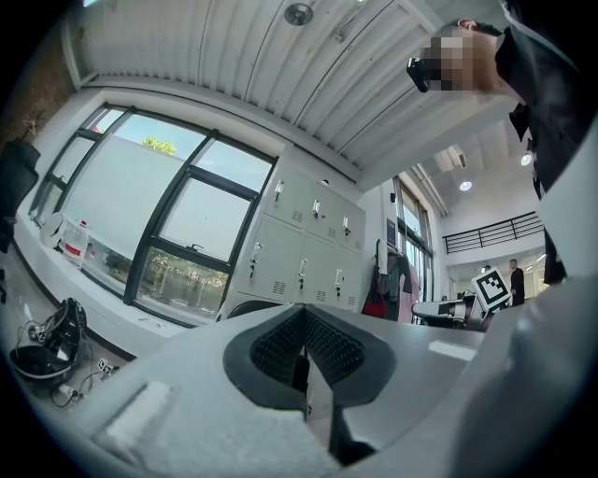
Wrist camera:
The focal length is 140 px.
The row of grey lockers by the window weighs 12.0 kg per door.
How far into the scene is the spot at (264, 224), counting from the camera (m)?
0.77 m
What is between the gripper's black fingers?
There is a thin, pale, flat piece between the fingers, but it's not clear what it is or whether it's being gripped.
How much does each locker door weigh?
12.0 kg
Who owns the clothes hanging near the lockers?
The photo doesn't show who owns those clothes, so I can't tell.
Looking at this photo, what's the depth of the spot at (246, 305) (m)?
0.60 m
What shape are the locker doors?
The locker doors are rectangular.
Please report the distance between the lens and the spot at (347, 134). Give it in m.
1.57 m
